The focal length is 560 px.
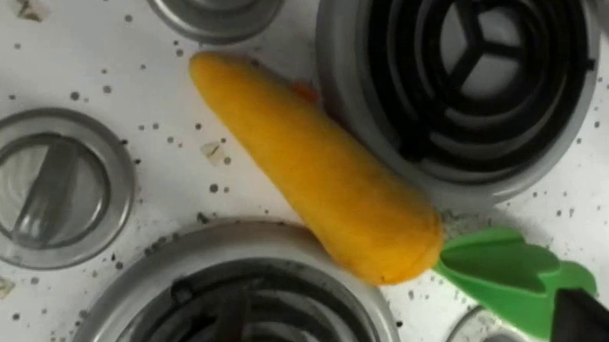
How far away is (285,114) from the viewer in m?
0.186

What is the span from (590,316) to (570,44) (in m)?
0.145

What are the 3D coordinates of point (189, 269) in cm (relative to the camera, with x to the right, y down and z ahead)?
(-4.2, 3.6, 20.3)

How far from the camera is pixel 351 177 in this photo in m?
0.187

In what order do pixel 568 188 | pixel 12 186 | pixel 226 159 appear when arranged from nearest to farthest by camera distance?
1. pixel 12 186
2. pixel 226 159
3. pixel 568 188

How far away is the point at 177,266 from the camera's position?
0.202 m

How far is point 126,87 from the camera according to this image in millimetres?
199

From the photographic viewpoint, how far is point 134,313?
0.201 meters

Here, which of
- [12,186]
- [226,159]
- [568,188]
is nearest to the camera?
[12,186]

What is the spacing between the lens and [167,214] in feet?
0.683

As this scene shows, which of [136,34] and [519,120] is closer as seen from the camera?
[136,34]

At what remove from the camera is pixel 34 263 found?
0.638ft

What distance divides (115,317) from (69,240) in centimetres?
3.1

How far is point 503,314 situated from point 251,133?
0.412ft

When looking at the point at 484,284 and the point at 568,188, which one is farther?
the point at 568,188

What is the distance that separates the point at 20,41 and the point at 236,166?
8.1 cm

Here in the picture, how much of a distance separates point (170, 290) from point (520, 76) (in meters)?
0.162

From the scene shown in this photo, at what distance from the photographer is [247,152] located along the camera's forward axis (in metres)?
0.196

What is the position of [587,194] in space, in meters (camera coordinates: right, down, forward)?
(0.137, 0.011, 0.269)

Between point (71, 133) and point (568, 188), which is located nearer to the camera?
point (71, 133)

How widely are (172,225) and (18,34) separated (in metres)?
0.080

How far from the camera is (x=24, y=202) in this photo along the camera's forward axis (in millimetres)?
192

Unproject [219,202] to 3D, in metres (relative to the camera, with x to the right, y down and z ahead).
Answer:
(-0.032, 0.012, 0.214)
